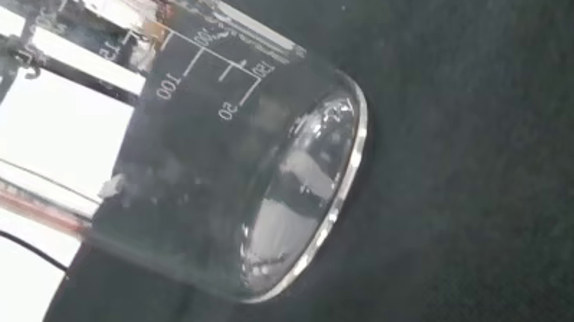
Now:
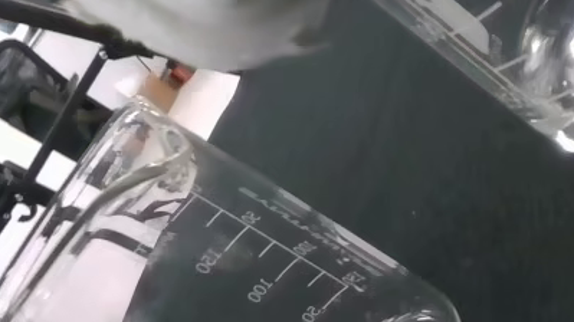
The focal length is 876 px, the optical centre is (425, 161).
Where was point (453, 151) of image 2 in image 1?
out of view
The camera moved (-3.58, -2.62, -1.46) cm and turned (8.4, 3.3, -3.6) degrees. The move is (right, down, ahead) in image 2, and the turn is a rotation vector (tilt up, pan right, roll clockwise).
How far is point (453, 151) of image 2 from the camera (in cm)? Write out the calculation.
Same point in image 1: out of view, so can't triangulate
Estimated depth ≈ 29.0 cm
